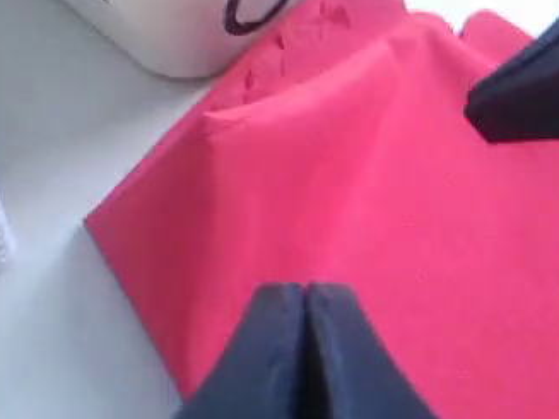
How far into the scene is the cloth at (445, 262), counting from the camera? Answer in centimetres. 47.0 cm
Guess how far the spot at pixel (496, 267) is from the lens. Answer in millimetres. 466 mm
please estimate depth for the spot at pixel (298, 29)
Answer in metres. 0.565 m
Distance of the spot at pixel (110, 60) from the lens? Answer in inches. 22.9 in
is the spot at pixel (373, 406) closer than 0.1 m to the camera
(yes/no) yes
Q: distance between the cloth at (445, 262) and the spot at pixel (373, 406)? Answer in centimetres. 39.3 cm
